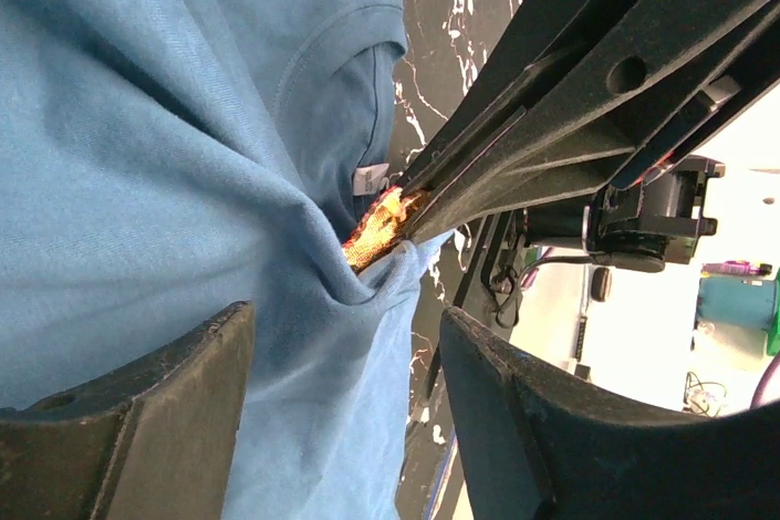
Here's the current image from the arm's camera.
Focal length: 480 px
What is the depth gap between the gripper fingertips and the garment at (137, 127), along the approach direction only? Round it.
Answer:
1 inch
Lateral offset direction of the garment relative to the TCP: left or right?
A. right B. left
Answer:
B
